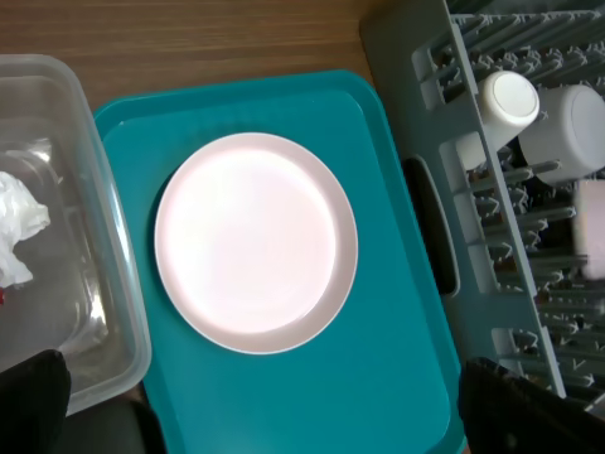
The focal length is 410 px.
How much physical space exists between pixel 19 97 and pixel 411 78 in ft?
1.14

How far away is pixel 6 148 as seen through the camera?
0.27m

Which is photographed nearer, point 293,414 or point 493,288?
point 293,414

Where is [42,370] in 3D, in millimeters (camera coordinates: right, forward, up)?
(-54, 80, -30)

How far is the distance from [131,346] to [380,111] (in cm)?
33.4

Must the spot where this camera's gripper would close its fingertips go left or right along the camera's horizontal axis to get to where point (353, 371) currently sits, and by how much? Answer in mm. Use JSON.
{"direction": "right", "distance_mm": 57}

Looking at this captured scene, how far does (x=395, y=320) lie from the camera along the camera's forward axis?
0.43m

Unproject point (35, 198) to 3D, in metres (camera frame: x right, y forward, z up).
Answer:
(-0.193, 0.279, 0.021)

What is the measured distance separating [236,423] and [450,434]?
236 millimetres

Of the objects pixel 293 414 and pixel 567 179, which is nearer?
pixel 293 414

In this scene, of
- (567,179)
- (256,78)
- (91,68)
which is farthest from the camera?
(567,179)

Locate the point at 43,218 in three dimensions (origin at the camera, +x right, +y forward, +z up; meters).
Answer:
(-0.172, 0.257, 0.006)

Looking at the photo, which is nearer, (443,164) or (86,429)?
(86,429)

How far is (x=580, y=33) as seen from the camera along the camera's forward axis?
523 millimetres

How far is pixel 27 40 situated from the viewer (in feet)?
0.97

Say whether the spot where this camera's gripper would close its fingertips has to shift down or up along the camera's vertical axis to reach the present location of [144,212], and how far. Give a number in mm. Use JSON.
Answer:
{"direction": "up", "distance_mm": 46}

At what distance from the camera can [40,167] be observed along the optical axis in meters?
0.28

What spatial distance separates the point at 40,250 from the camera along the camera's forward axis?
27.6 cm

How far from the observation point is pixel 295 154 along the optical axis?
0.37 meters

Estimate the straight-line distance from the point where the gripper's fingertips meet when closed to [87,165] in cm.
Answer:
17.8

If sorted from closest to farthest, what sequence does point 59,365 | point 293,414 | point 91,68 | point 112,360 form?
point 59,365, point 112,360, point 91,68, point 293,414

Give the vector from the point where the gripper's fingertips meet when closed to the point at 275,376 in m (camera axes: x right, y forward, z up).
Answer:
(-0.015, 0.260, -0.096)

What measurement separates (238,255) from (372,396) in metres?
0.19

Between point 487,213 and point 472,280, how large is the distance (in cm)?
7.1

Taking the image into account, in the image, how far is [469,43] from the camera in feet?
1.48

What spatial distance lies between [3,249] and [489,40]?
492 millimetres

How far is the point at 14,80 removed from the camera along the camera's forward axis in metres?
0.21
